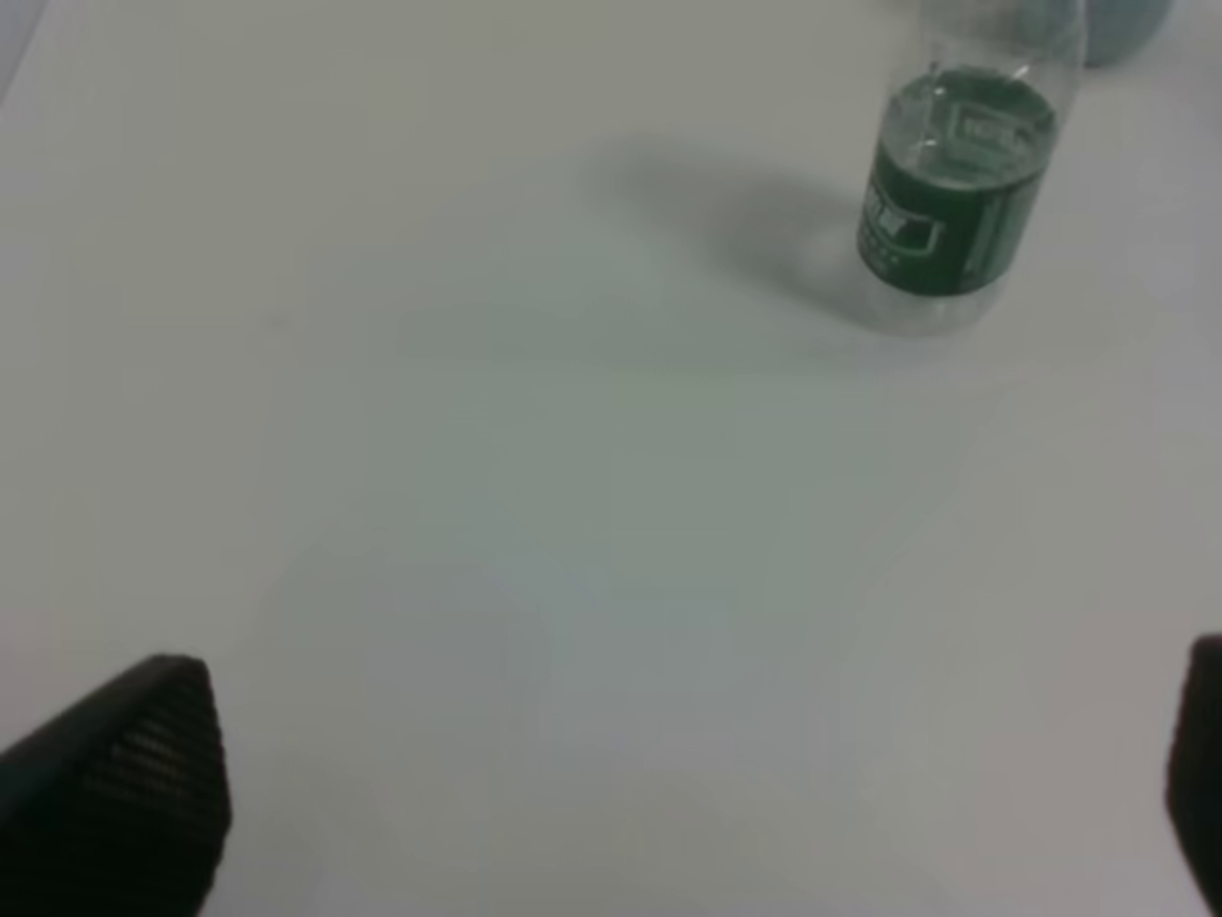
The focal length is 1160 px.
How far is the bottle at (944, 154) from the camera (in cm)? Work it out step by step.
True span ≈ 5.0 cm
Endpoints: (881, 137), (1039, 181)
Span in pixels = sqrt((1039 - 881)^2 + (181 - 137)^2) = 164 px
Depth = focal length * true span / span in pixels = 1160 * 5.0 / 164 = 35.4 cm
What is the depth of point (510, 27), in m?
0.531
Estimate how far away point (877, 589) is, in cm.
34.1
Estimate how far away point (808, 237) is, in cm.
43.6
